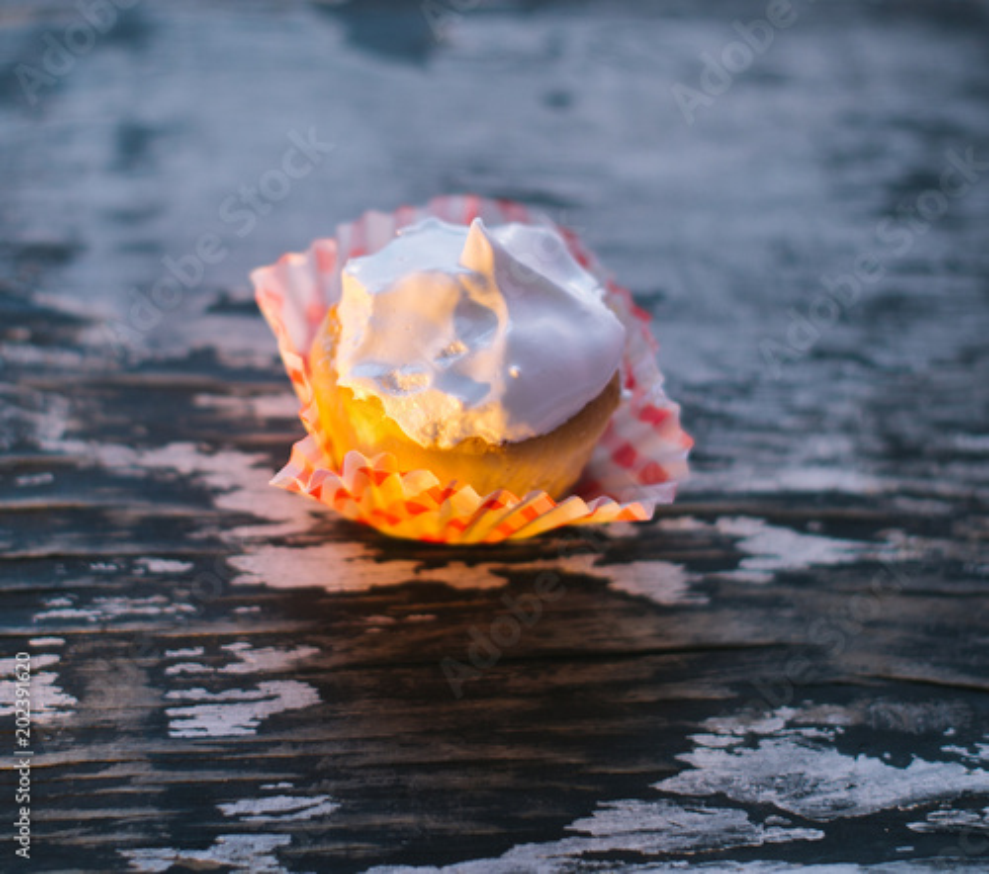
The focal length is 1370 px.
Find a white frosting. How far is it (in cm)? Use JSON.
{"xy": [475, 333], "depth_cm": 26.3}
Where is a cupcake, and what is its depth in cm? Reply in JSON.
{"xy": [469, 378], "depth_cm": 25.7}
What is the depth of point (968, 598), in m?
0.285
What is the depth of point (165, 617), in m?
0.271
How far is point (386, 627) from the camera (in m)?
0.271
